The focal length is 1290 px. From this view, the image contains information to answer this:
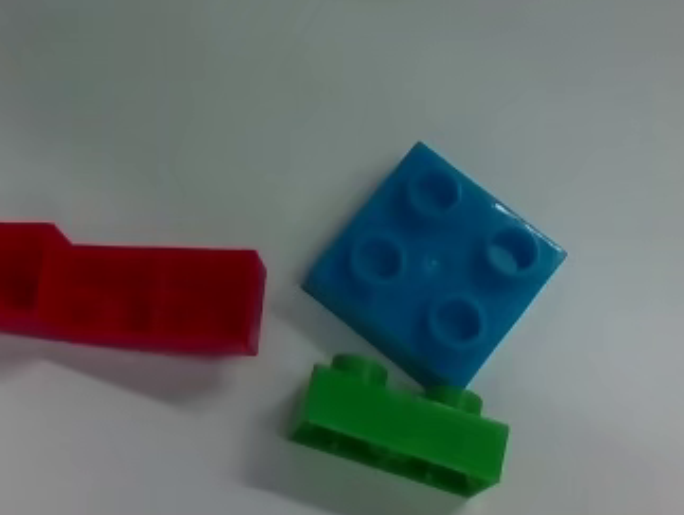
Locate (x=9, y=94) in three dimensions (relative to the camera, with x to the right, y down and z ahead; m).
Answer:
(-0.058, -0.028, 0.220)

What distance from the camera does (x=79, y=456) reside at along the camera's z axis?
20.4 centimetres

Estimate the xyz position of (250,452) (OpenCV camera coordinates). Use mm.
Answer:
(-15, 31, 210)

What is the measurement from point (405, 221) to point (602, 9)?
63 millimetres

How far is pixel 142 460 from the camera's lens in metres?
0.206

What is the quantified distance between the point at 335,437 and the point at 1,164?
0.239ft

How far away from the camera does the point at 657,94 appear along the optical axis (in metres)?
0.245

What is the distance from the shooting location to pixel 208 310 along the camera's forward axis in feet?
0.671

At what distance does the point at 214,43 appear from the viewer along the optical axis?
0.757ft

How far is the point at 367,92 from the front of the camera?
0.234 m

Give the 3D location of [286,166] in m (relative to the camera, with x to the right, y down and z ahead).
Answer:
(-0.010, -0.016, 0.226)

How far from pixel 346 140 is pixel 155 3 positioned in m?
0.043

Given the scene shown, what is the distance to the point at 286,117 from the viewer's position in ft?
0.751

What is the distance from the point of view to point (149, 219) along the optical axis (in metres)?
0.218

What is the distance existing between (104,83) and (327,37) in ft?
0.137

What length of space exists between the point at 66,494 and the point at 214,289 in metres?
0.040

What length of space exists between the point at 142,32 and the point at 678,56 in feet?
0.326

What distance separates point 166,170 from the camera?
22.1cm
